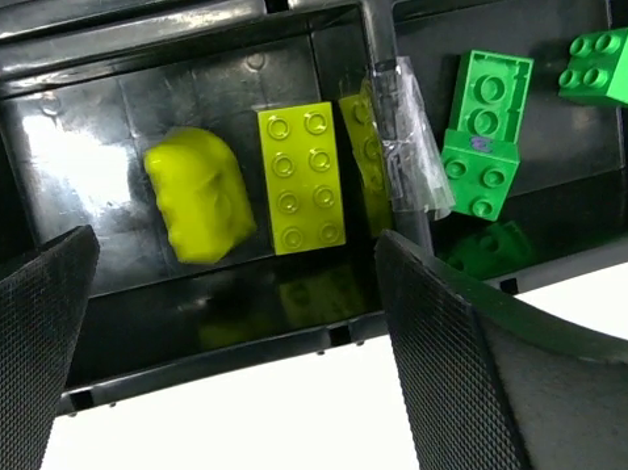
If the robot grabbed at the view's centre and missed the blurred lime lego at 197,193, on which side of the blurred lime lego at 197,193 did that attempt land, left or right?
Right
Poking the blurred lime lego at 197,193 so it drifts away from the flat lime brick at 300,177: right or left side, as the camera sees it?
Right
